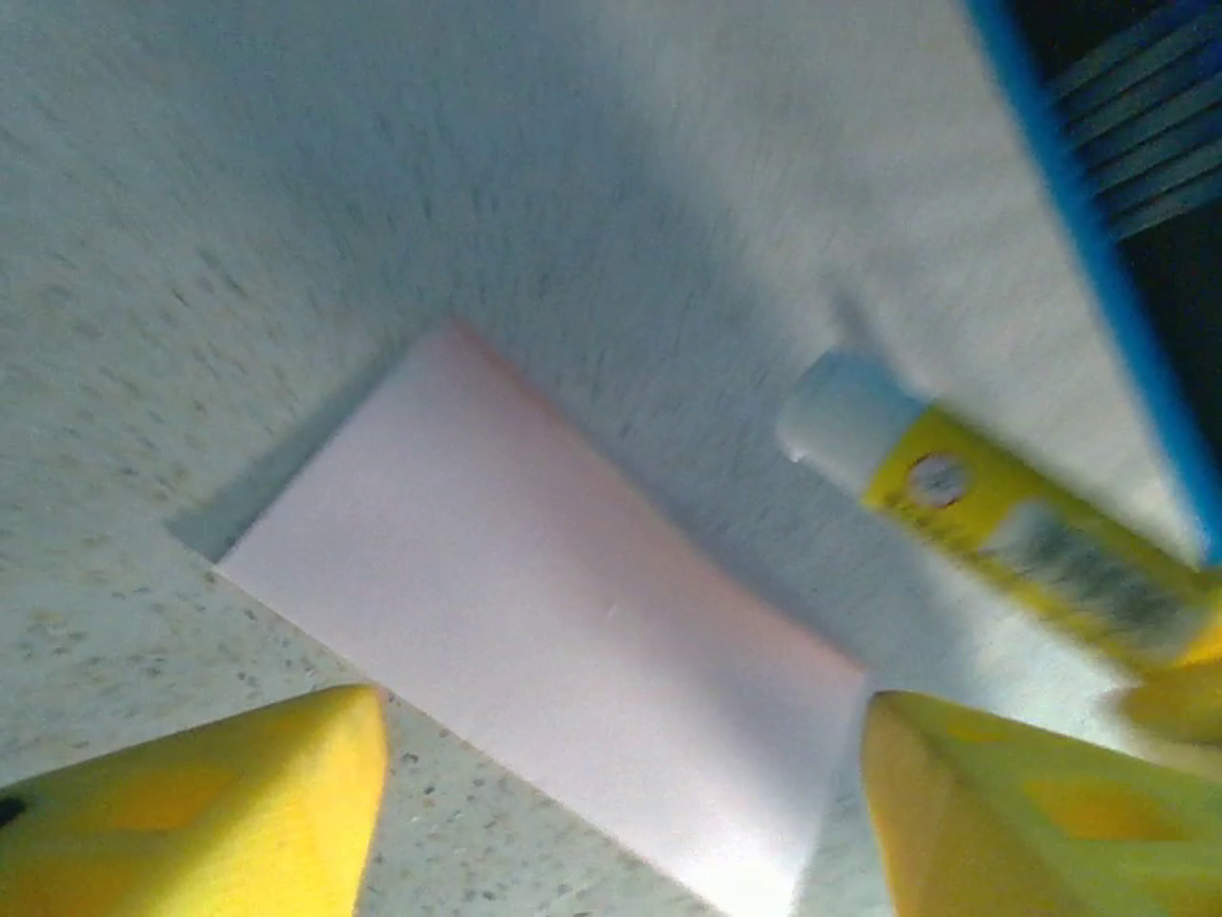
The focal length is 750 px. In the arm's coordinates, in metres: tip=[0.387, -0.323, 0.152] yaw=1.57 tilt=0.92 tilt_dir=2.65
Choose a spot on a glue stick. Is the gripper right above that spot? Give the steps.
Glue stick: pixel (993, 537)
Spot straight below the gripper: (362, 706)
Error right in the image ≈ 0.072 m
Error up in the image ≈ 0.031 m
Image right, in the arm's axes = (cos(yaw), sin(yaw)) = (cos(1.57), sin(1.57)) = (0.001, 1.000)
Image up, in the arm's axes = (-sin(yaw), cos(yaw)) = (-1.000, 0.001)
Move = error right * image right + error up * image up = 0.072 * (0.001, 1.000) + 0.031 * (-1.000, 0.001) = (-0.031, 0.072) m
Target = tip + move = (0.387, -0.323) + (-0.031, 0.072) = (0.356, -0.251) m
Length of the move = sqrt((-0.031)^2 + 0.072^2) = 0.078 m
Lined up (within 0.02 m)? 0.078 >= 0.02, so no
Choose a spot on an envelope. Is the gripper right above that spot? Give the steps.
Envelope: pixel (556, 633)
Spot straight below the gripper: (362, 706)
Error right in the image ≈ 0.058 m
Error up in the image ≈ 0.023 m
Image right, in the arm's axes = (cos(yaw), sin(yaw)) = (cos(1.57), sin(1.57)) = (0.001, 1.000)
Image up, in the arm's axes = (-sin(yaw), cos(yaw)) = (-1.000, 0.001)
Move = error right * image right + error up * image up = 0.058 * (0.001, 1.000) + 0.023 * (-1.000, 0.001) = (-0.023, 0.058) m
Target = tip + move = (0.387, -0.323) + (-0.023, 0.058) = (0.364, -0.265) m
Length of the move = sqrt((-0.023)^2 + 0.058^2) = 0.062 m
Lined up (within 0.02 m)? 0.062 >= 0.02, so no
